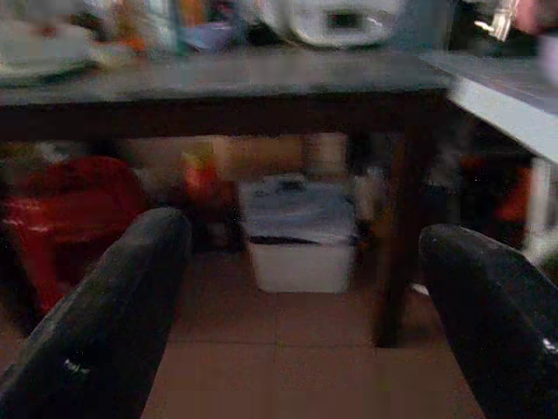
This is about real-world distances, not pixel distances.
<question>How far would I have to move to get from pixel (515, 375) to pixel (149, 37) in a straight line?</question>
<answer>about 99.2 cm</answer>
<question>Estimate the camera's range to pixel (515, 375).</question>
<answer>about 6.4 cm</answer>
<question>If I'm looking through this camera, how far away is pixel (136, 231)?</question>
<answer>about 8.1 cm</answer>
